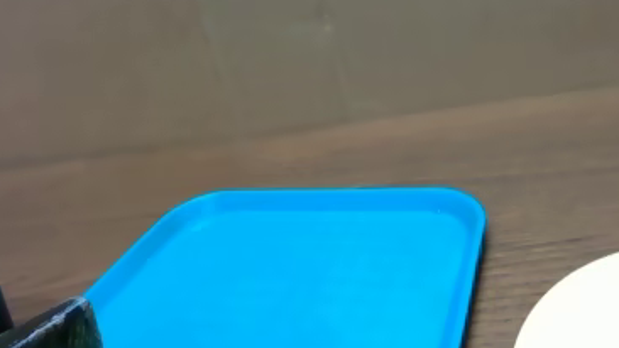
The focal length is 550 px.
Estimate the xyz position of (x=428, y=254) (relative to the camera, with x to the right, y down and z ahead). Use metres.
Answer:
(0.087, 0.058, 0.396)

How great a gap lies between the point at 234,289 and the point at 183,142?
1.160ft

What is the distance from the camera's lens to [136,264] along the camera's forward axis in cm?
49.1

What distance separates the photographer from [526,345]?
271 mm

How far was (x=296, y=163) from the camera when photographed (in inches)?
23.44

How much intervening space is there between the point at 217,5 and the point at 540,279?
0.46 m

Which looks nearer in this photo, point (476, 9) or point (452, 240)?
point (452, 240)

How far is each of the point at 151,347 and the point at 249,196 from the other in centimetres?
17.0

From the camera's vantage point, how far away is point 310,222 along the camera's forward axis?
47.9 centimetres

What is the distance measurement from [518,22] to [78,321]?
55.1 cm

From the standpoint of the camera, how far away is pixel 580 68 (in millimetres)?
553

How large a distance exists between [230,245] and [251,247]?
2.0cm

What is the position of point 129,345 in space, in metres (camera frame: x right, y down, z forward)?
(-0.125, 0.119, 0.408)

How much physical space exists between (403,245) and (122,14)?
1.510ft

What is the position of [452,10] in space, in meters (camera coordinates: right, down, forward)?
(0.152, -0.173, 0.560)

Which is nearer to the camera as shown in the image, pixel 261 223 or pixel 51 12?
pixel 261 223

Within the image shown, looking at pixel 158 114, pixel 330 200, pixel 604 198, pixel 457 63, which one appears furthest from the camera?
pixel 158 114

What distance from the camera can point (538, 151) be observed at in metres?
0.48

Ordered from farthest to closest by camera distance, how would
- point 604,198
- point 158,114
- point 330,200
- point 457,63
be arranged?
point 158,114 > point 457,63 > point 330,200 > point 604,198

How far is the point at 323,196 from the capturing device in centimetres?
49.0

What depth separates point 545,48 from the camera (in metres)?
0.55

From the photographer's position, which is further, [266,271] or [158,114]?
[158,114]

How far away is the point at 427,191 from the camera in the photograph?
44.2 centimetres
